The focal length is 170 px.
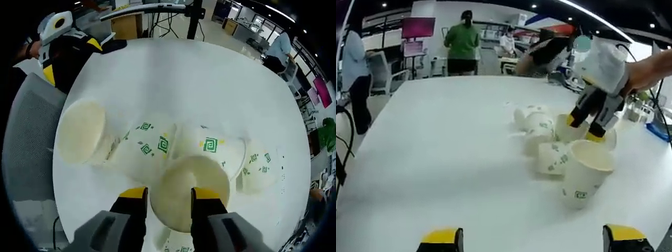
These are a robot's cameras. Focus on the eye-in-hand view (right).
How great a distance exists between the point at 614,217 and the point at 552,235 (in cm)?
11.5

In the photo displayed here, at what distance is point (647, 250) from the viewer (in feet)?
0.147

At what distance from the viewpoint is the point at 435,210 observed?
0.205 metres

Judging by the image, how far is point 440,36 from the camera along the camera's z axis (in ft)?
12.282

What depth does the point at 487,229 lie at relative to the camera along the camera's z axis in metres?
0.188

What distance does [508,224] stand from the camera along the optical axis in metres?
0.197

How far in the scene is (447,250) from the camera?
0.073 metres

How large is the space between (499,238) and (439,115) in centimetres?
41.2

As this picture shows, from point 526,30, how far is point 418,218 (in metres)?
5.533

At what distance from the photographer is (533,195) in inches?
9.71

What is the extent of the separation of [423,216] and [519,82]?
989 millimetres

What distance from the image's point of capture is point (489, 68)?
9.166ft

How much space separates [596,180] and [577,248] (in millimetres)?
96

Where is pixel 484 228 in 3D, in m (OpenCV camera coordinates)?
(-0.030, 0.130, 0.188)

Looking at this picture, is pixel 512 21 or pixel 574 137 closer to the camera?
pixel 574 137

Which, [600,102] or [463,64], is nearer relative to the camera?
[600,102]

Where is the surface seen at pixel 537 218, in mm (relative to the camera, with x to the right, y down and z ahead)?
(43, 127, 206)

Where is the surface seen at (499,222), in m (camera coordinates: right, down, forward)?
(-0.010, 0.126, 0.197)

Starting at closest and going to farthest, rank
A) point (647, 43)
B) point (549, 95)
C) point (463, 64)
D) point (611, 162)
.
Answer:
1. point (611, 162)
2. point (549, 95)
3. point (463, 64)
4. point (647, 43)

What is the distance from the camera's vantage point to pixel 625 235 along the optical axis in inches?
2.56

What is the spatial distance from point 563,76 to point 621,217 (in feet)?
3.690

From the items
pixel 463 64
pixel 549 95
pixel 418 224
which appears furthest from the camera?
pixel 463 64

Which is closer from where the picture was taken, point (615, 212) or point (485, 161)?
point (615, 212)
